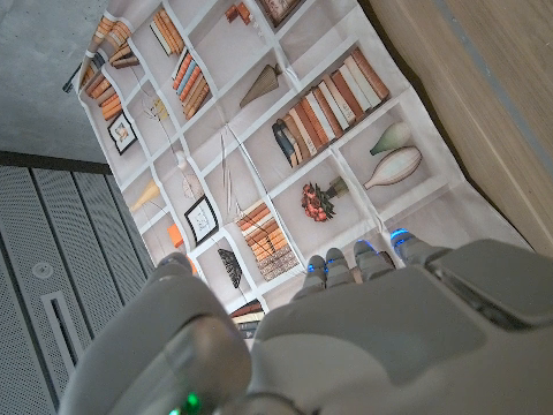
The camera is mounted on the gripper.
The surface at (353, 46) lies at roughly 58.4 cm from the camera.
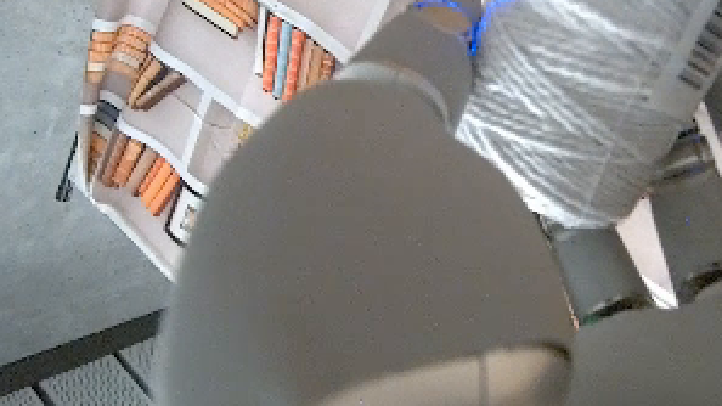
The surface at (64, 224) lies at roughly 141.7 cm from the camera.
